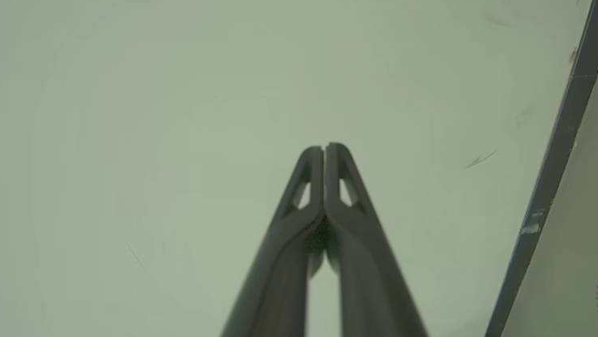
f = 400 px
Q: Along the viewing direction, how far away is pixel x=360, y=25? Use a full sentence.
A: The photo places pixel x=360, y=25 at a depth of 0.495 m.
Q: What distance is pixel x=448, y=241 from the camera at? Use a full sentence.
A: Pixel x=448, y=241 lies at roughly 0.793 m from the camera.
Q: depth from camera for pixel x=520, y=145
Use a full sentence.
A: From the lens, pixel x=520, y=145 is about 0.647 m away.
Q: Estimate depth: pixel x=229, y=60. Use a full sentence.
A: Pixel x=229, y=60 sits 0.510 m from the camera.
